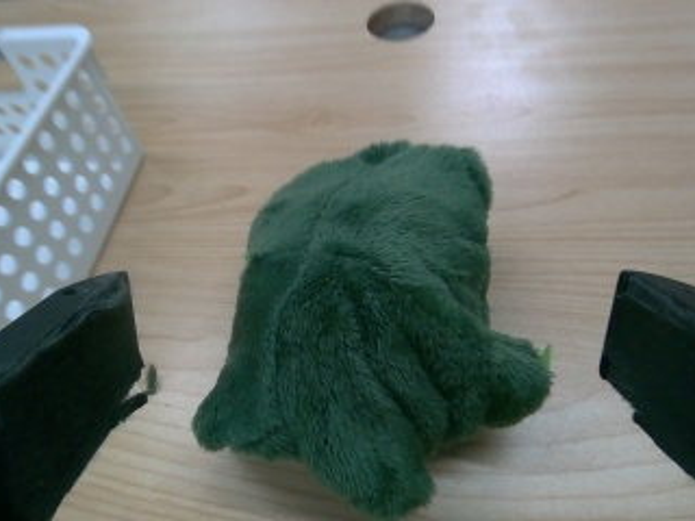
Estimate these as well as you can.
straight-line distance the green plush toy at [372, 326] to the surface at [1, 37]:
27.6 centimeters
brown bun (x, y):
no brown bun in view
